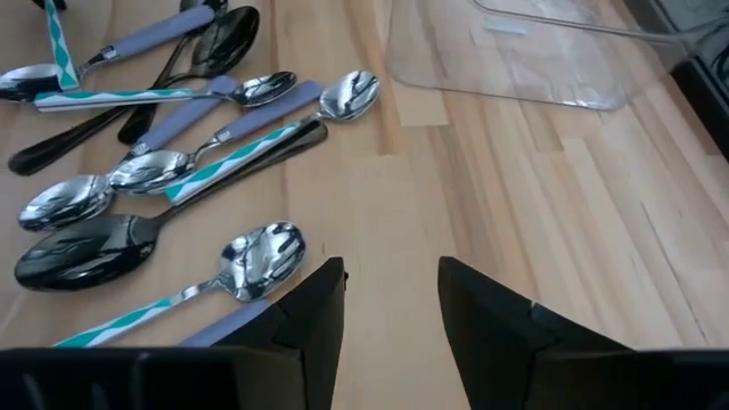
1. If this photo were flipped top-to-bottom, on which side would the dark spoon at (229, 35) appear, left or right? Format: JSON
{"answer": "left"}
2. Suppose the left side of the image were blacked out. Would the dark spoon at (229, 35) be hidden? Format: JSON
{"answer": "yes"}
